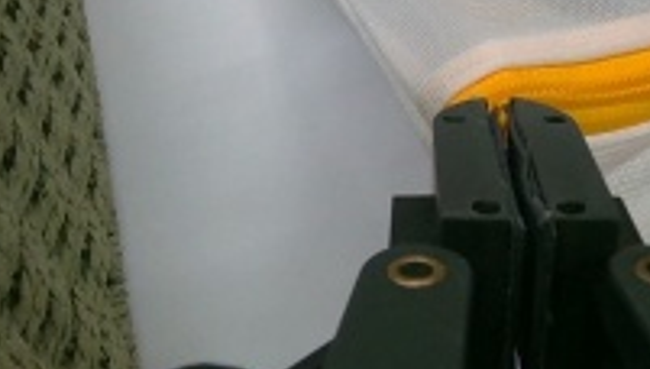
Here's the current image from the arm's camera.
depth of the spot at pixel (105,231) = 18.2 centimeters.
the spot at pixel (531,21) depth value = 15.6 centimeters.
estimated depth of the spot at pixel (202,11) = 25.7 centimeters.
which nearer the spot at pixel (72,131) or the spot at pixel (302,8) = The spot at pixel (72,131).
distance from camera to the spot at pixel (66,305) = 14.0 centimeters.
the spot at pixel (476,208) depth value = 8.3 centimeters.
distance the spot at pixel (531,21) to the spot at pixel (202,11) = 13.9 centimeters.
